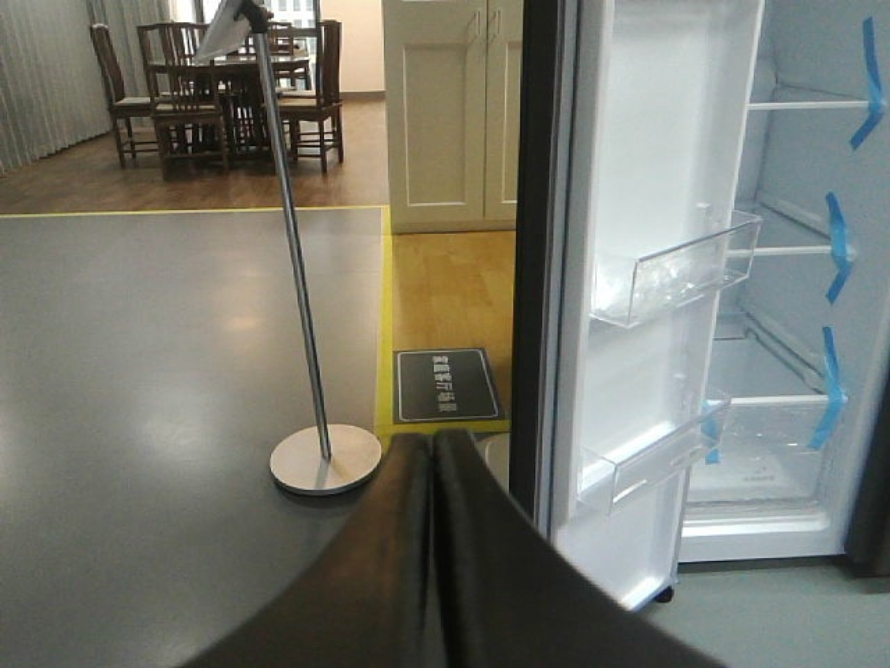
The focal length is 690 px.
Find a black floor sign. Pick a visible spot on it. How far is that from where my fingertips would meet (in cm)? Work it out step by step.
Where the fingertips would meet: at (430, 476), depth ≈ 12.0 cm
Black floor sign: at (442, 386), depth ≈ 202.5 cm
Ahead = object depth - fingertip depth = 202.5 - 12.0 = 190.5 cm
Right of the fingertips ≈ 4.1 cm
Down from the fingertips ≈ 20.9 cm
Straight-line distance = √(ahead² + right² + down²) = √(190.5² + 4.1² + 20.9²) = 191.7 cm
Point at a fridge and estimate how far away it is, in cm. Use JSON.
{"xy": [702, 316], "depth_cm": 99.6}
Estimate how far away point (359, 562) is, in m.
0.077
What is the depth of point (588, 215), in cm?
75.9
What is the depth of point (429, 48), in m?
3.197
